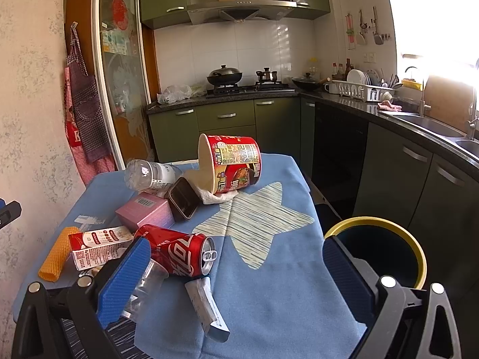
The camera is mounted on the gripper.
Q: Which way would a fan aimed from the plastic bottle at (152, 173) at the tipped noodle cup push the air, left or right as seen by the camera?
A: right
Q: Suppose each object is pasted where the other one was. Is the plastic bottle at (152, 173) now to the right or left of the tipped noodle cup?
A: right
Q: If the picture were mirrored top-to-bottom, would the white wrapper then sit nearer the top edge than the plastic bottle at (152, 173)?
A: yes
Q: Want the yellow-rimmed bin at (378, 252) farther from the image centre? Push it from which side, right or left?
A: left
